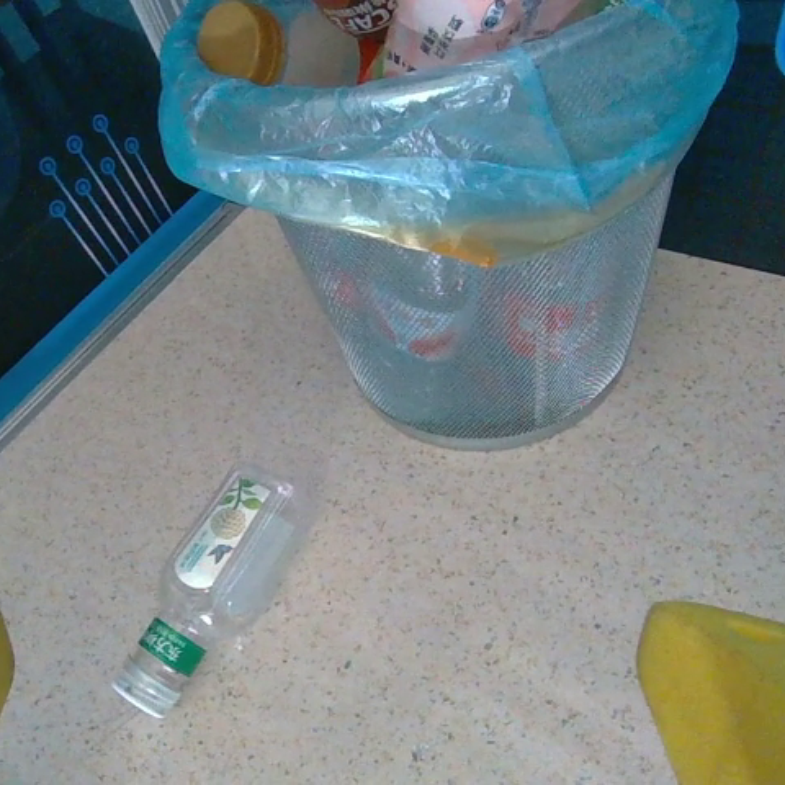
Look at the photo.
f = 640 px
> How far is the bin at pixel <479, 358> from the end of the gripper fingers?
11.6 in
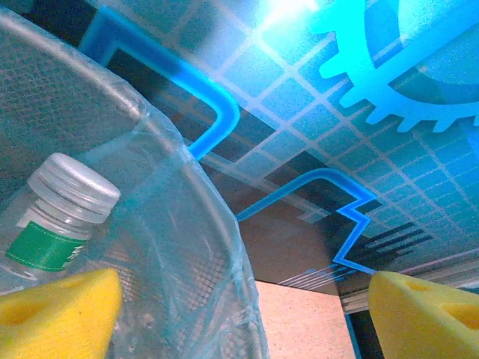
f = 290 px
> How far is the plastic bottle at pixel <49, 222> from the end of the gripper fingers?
4.0 in
